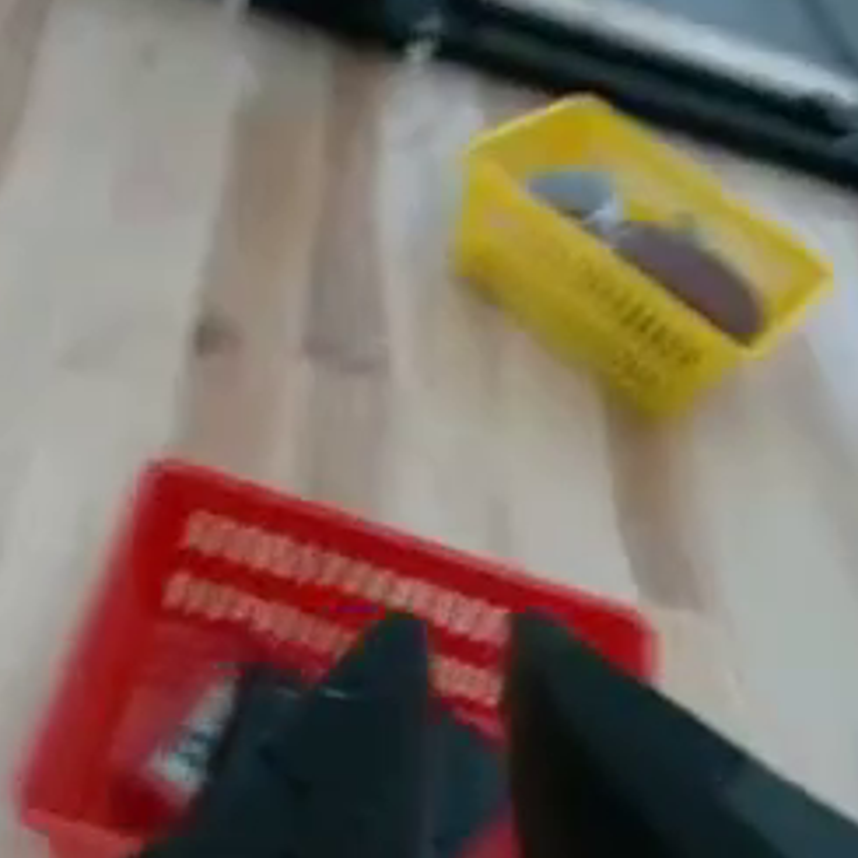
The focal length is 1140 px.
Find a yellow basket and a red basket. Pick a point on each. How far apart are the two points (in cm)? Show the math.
Yellow basket: at (541, 264), depth ≈ 48.4 cm
Red basket: at (253, 576), depth ≈ 33.2 cm
Gap in the image plane ≈ 16.0 cm
Depth gap = 48.4 − 33.2 = 15.2 cm
Total distance = √(gap in the image plane² + depth gap²) = √(16.0² + 15.2²) = 22.1 cm
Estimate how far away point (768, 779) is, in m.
0.072
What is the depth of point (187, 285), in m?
0.456
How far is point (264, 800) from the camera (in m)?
0.068
